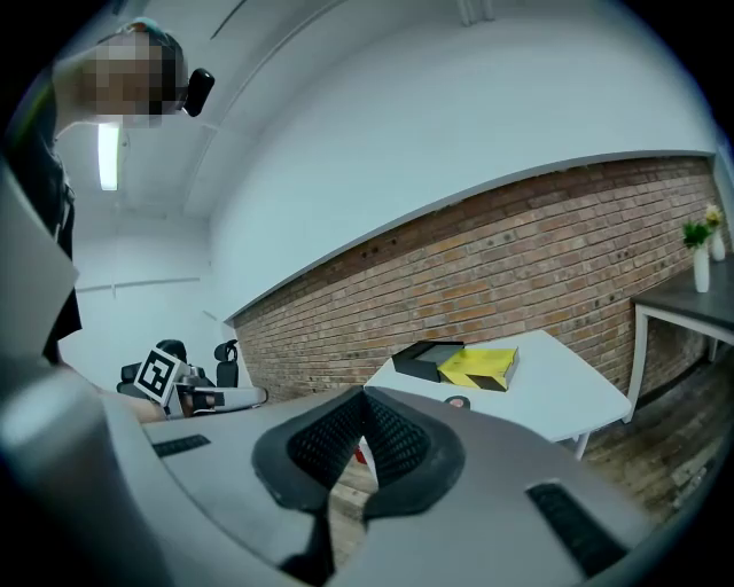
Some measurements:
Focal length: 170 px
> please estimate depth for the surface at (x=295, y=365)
1.43m.
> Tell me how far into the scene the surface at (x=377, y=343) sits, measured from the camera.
1.01m.
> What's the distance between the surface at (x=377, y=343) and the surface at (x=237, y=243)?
1.74m.
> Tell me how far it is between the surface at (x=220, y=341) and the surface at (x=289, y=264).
1.85m.
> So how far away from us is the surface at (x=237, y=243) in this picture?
1.52m.
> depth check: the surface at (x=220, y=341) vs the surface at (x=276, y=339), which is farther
The surface at (x=220, y=341).
